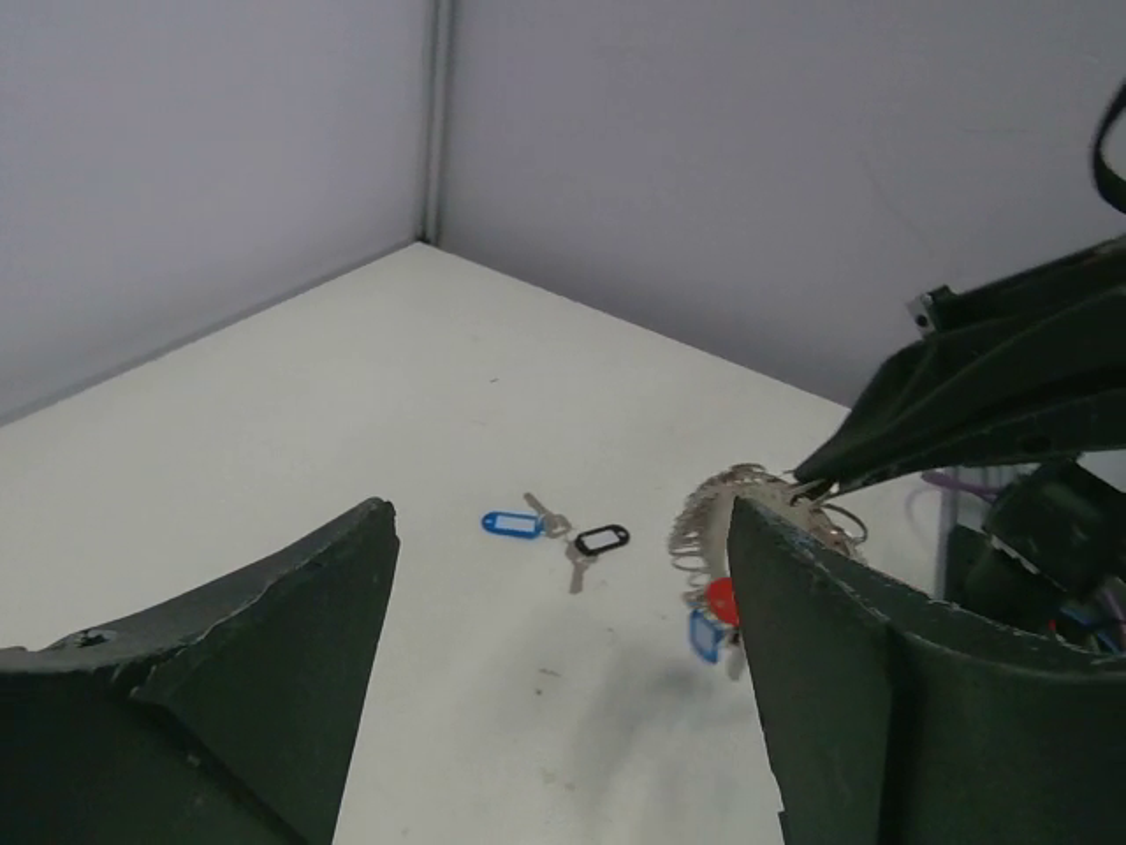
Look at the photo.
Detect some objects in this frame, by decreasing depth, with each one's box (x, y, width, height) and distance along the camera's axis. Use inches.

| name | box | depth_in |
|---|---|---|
| key with blue tag | [480, 511, 64, 29] | 21.3 |
| key with black tag | [565, 542, 33, 53] | 20.7 |

